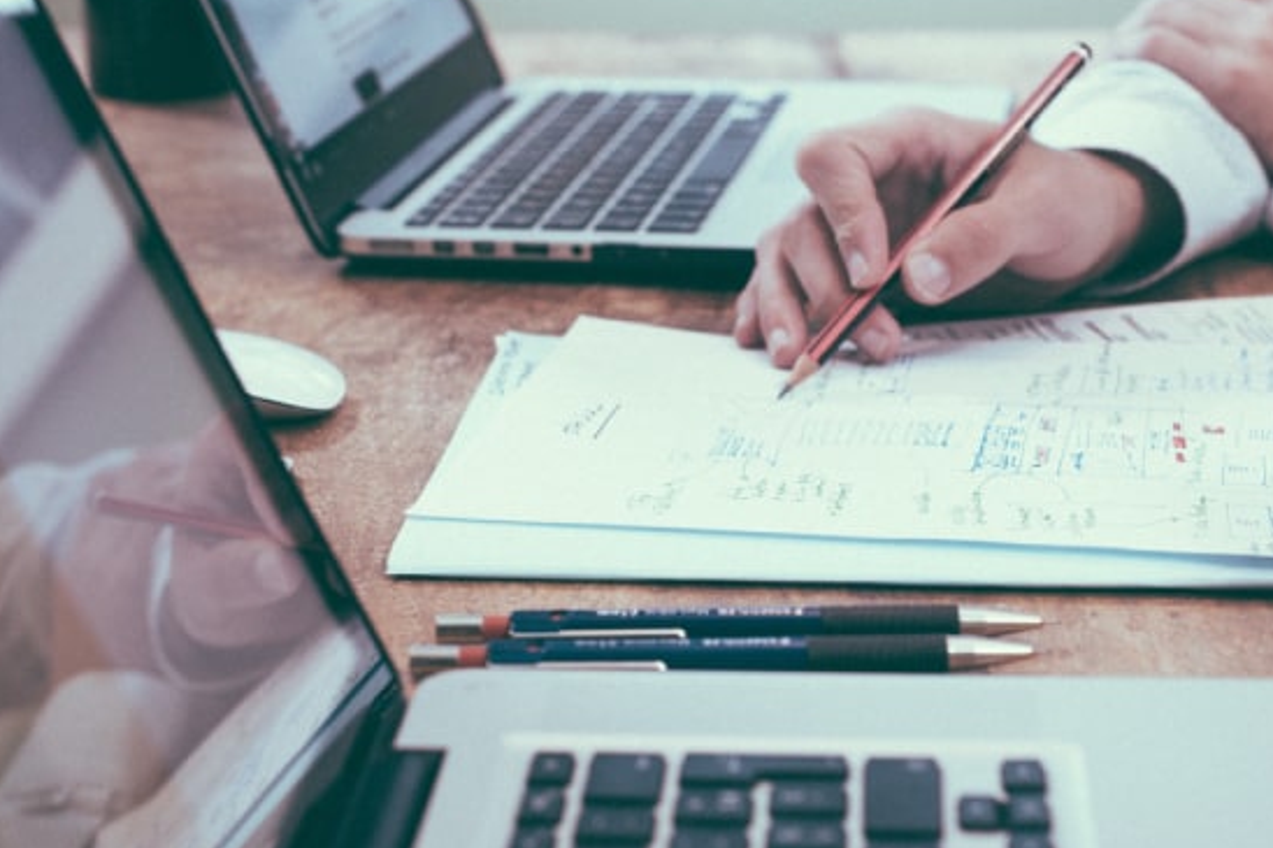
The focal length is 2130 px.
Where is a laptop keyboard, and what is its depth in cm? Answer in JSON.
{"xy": [607, 166], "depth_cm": 71.2}
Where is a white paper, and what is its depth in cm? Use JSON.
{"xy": [935, 451], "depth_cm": 53.6}
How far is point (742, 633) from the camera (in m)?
0.479
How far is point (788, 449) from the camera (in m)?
0.540
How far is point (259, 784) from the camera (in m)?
0.427
